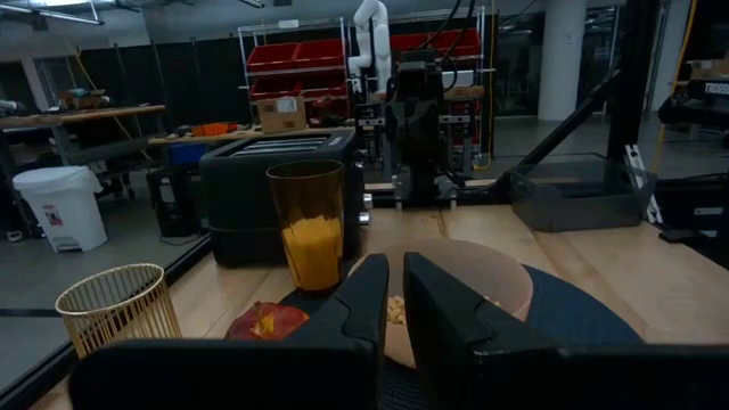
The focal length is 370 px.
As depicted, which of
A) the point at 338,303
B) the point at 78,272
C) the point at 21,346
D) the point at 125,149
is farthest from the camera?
the point at 125,149

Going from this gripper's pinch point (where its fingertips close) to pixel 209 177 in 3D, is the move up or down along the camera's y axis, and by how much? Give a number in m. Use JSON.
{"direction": "up", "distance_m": 0.063}

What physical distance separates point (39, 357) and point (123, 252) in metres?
1.280

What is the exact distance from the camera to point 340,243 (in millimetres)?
475

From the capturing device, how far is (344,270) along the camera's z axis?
1.757 ft

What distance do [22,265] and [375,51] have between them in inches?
122.98

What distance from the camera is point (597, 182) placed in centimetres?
72.0

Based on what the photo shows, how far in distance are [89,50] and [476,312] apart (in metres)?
6.289

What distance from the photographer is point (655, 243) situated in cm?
55.6

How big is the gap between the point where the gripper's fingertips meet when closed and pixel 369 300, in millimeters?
37

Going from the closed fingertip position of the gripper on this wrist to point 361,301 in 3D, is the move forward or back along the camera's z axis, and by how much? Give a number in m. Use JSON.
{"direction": "back", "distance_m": 0.036}

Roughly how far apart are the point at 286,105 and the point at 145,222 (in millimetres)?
1926

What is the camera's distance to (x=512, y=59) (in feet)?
17.122

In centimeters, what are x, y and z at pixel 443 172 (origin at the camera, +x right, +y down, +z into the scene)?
(15.9, -7.4, 76.5)

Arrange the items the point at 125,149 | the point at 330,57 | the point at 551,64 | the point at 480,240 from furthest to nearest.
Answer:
the point at 551,64, the point at 330,57, the point at 125,149, the point at 480,240

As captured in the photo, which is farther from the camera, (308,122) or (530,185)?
(308,122)

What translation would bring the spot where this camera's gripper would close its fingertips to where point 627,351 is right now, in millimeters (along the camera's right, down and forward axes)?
(15, -5, -74)

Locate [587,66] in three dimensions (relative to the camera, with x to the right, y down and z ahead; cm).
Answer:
(309.5, -199.1, 513.8)

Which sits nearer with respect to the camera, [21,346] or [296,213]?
[296,213]

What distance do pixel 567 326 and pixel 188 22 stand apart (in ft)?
18.411

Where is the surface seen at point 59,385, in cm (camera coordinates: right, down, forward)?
(-29.6, 17.1, 35.2)

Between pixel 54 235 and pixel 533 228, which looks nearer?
pixel 533 228

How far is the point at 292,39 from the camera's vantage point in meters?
4.535

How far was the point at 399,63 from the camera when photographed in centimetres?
65.0

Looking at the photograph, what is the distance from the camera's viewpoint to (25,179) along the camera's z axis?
280.1 centimetres

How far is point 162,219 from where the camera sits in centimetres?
314.1

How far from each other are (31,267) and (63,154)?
3.198 feet
